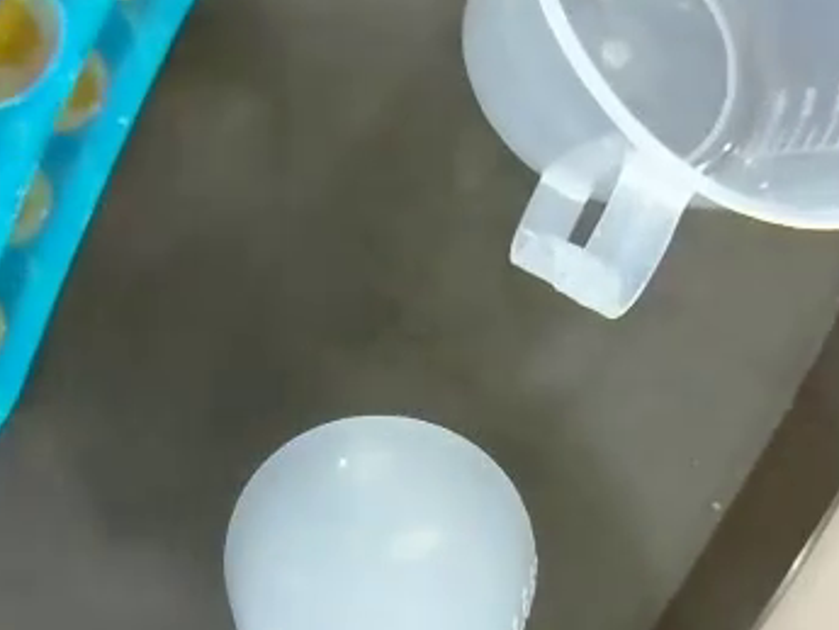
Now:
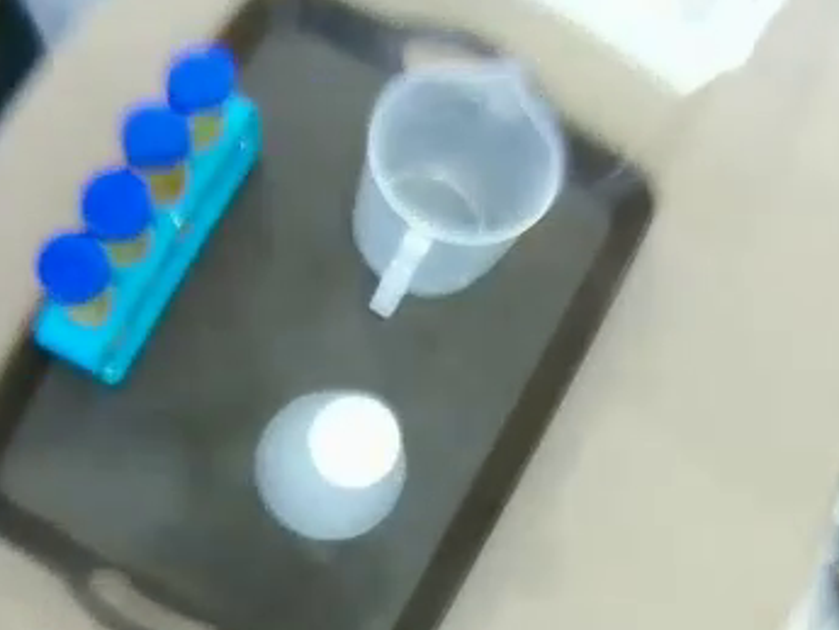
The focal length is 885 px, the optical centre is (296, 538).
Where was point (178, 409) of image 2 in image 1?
[130, 463]
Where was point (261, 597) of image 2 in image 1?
out of view
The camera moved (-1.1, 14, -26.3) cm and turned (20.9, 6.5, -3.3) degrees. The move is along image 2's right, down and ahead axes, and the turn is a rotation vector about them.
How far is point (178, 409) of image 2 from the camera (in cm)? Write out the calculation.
In image 1: (130, 463)
Lens distortion: small
With the camera's turn undone = (130, 463) rotated by (-20.9, -6.5, 3.3) degrees = (10, 782)
Shift in y = 782 − 409 = 373 px
Pixels from centre = 782 − 538 = 244 px
Depth = (focal length × move down − pixels from centre × move ahead) ÷ shift = (885 × 14 − 244 × (-26.3)) ÷ 373 = (12390 − (-6417.2)) ÷ 373 = 18807.2 ÷ 373 = 50.4 cm
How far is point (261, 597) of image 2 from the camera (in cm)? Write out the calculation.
In image 1: out of view, so can't triangulate
Estimated depth ≈ 50.8 cm
